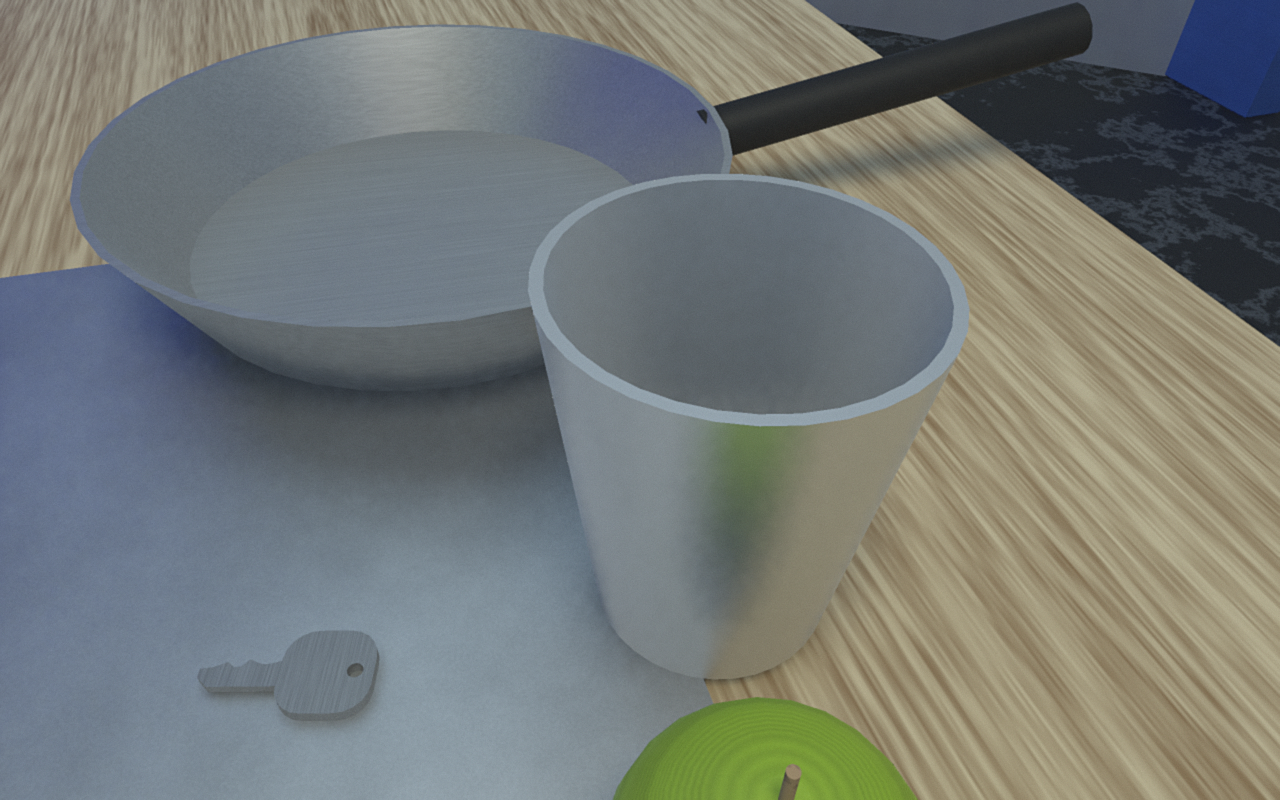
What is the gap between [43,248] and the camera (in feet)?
1.240

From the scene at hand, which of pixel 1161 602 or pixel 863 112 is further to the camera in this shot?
pixel 863 112

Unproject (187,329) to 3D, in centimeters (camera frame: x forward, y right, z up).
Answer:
(33.6, -16.3, 2.5)

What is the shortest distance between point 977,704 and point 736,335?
112mm

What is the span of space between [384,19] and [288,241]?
0.886 ft

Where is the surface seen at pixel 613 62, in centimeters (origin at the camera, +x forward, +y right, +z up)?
(42.5, -1.2, 15.4)

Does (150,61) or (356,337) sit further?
(150,61)

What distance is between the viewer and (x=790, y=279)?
0.764ft

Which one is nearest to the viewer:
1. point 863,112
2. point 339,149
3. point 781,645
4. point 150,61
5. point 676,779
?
point 676,779

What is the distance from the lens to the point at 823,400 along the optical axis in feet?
0.794

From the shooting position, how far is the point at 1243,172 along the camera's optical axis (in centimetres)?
192.2

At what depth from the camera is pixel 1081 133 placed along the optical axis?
6.698 feet

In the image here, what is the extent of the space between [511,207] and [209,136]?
0.431 ft

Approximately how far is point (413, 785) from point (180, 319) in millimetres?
209

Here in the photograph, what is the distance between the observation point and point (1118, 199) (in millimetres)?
1823

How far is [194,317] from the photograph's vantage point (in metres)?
0.288

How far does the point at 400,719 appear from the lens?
224 millimetres
